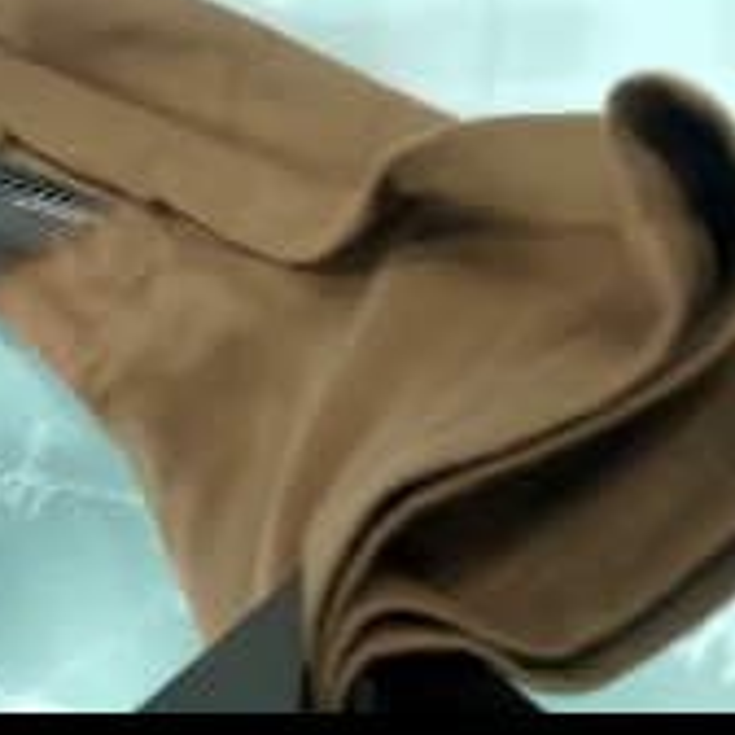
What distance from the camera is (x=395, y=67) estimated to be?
0.372 m

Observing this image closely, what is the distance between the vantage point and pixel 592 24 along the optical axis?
1.110 ft

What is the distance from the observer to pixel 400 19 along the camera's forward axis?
1.215ft

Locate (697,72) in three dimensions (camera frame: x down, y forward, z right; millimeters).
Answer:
(-93, 324, 103)

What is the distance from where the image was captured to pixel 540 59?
0.347 m

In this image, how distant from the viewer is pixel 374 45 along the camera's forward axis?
37.4cm

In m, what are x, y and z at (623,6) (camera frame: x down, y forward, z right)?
(-0.117, 0.334, 0.083)

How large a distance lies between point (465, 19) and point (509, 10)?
0.053 feet

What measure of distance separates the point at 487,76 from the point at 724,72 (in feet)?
0.255

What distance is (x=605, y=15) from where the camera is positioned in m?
0.337

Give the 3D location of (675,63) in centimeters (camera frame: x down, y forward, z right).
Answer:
(-9.6, 32.7, 9.8)

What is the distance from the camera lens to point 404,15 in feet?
1.212

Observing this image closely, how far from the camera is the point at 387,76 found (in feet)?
1.223

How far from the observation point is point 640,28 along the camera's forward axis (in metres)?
0.332
